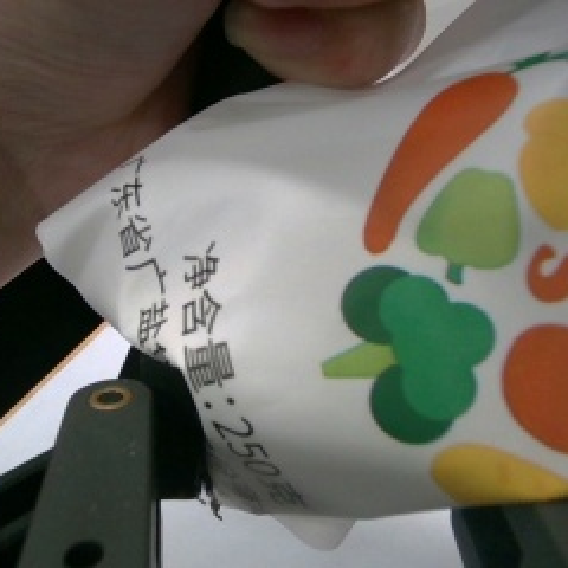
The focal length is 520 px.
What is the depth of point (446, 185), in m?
0.063
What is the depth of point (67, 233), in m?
0.090
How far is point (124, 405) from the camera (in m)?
0.078
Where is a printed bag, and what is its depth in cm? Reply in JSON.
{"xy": [448, 294], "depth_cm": 6.2}
